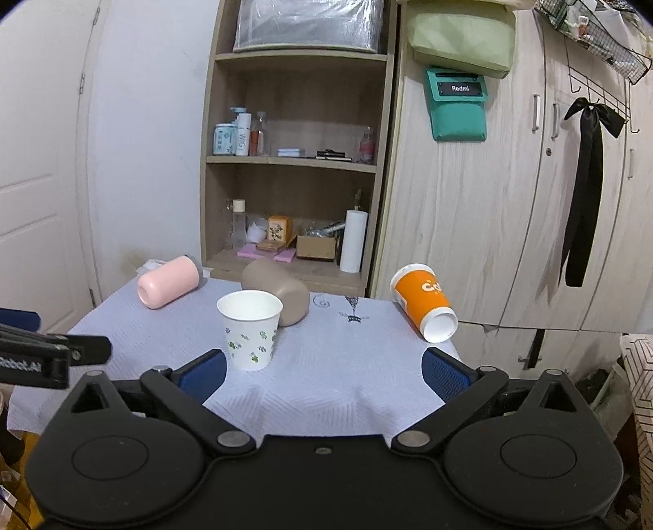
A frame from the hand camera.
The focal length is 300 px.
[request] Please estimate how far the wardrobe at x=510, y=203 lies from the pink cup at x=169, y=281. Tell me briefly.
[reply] Looks like 29.4 inches.
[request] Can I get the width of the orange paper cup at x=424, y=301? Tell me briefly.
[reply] 2.7 inches, roughly.
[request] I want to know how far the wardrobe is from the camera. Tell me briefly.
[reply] Roughly 24.5 inches from the viewpoint.
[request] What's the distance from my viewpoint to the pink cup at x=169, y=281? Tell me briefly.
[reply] Roughly 17.1 inches from the viewpoint.
